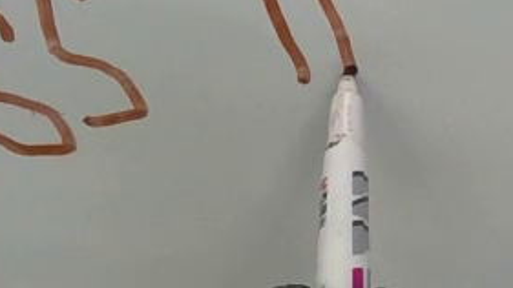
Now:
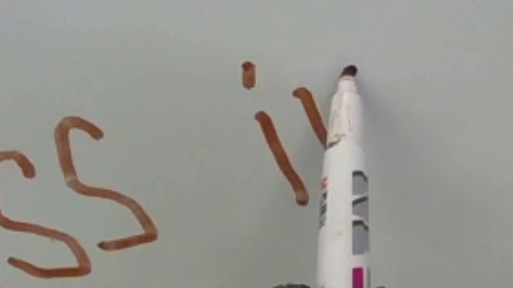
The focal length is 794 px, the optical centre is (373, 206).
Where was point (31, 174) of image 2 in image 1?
[10, 37]
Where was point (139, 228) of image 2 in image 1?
[128, 103]
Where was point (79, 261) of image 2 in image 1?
[63, 138]
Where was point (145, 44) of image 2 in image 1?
out of view
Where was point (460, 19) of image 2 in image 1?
out of view
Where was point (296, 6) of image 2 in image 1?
out of view
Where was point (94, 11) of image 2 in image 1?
out of view
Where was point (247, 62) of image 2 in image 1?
out of view
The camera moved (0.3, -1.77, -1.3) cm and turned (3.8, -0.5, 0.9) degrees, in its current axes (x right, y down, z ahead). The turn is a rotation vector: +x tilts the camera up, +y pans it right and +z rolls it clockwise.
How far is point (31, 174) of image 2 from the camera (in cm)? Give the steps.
Same point in image 1: (10, 37)
Lens distortion: small
With the camera's turn undone = (10, 37) rotated by (-3.8, 0.5, -0.9) degrees = (20, 97)
Parallax in y = 97 - 174 = -77 px
Pixels from centre = 97 - 206 = -109 px
Depth = (focal length * move down - pixels from centre * move ahead) / parallax = (794 * (-1.77) - (-109) * (-1.3)) / (-77) = (-1405.38 - 141.7) / (-77) = -1547.08 / (-77) = 20.1 cm
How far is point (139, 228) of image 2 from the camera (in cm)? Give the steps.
Same point in image 1: (128, 103)
Lens distortion: small
With the camera's turn undone = (128, 103) rotated by (-3.8, 0.5, -0.9) degrees = (136, 160)
Parallax in y = 160 - 228 = -68 px
Pixels from centre = 160 - 206 = -46 px
Depth = (focal length * move down - pixels from centre * move ahead) / parallax = (794 * (-1.77) - (-46) * (-1.3)) / (-68) = (-1405.38 - 59.8) / (-68) = -1465.18 / (-68) = 21.5 cm
